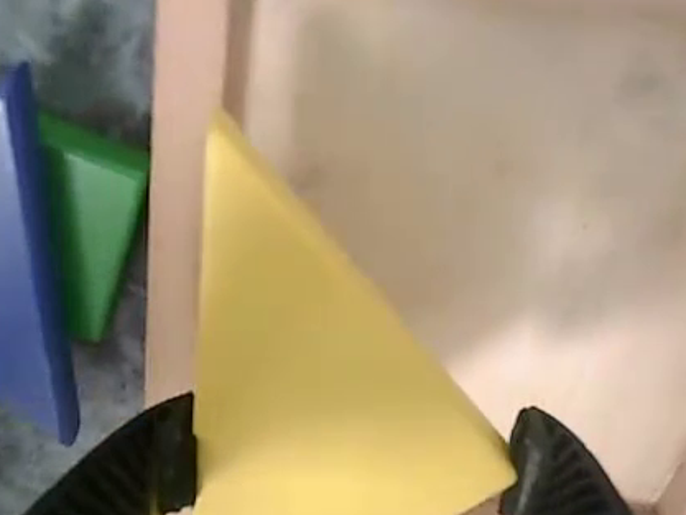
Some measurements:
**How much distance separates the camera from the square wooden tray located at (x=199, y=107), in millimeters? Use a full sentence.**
The estimated depth of the square wooden tray located at (x=199, y=107) from the camera is 120mm.

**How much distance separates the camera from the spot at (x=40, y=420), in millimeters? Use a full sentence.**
The estimated depth of the spot at (x=40, y=420) from the camera is 134mm.

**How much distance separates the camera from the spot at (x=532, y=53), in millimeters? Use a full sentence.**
The estimated depth of the spot at (x=532, y=53) from the camera is 125mm.

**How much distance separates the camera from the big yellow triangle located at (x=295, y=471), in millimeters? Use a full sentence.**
The estimated depth of the big yellow triangle located at (x=295, y=471) from the camera is 116mm.

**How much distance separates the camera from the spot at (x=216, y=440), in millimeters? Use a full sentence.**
The estimated depth of the spot at (x=216, y=440) from the camera is 114mm.

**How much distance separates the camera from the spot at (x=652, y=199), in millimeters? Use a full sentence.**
The estimated depth of the spot at (x=652, y=199) from the camera is 135mm.

